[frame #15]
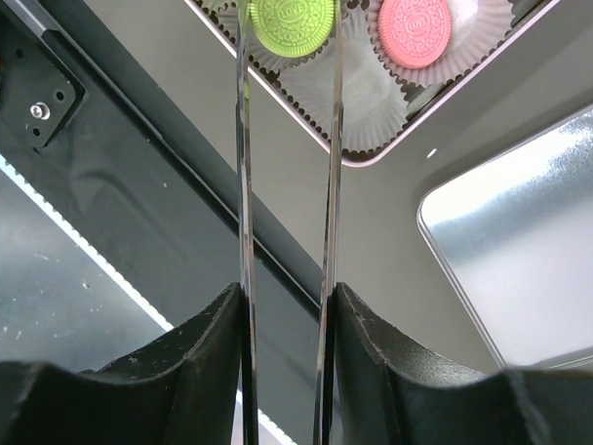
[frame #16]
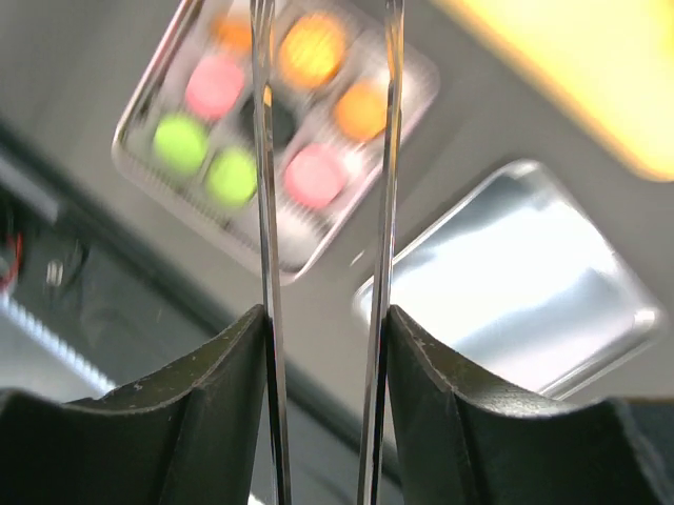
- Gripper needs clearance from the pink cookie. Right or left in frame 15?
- left
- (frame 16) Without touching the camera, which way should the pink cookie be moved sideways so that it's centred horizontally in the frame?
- right
